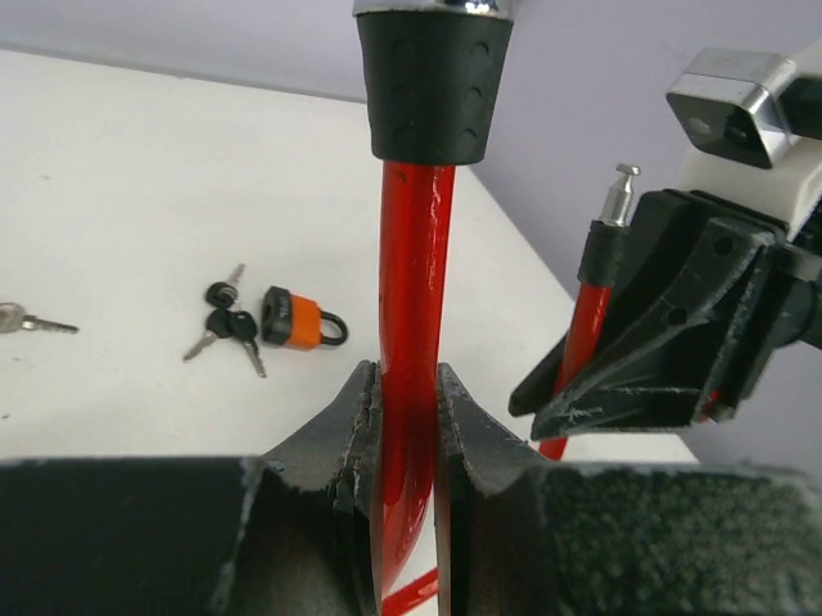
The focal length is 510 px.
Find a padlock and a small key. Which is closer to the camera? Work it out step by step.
Padlock: pixel (292, 317), depth ≈ 38.2 cm
Small key: pixel (16, 320), depth ≈ 29.5 cm
Compare the depths: 29.5 < 38.2
Closer to the camera: small key
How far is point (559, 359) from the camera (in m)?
0.233
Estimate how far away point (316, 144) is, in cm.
58.4
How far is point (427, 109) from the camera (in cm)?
8.4
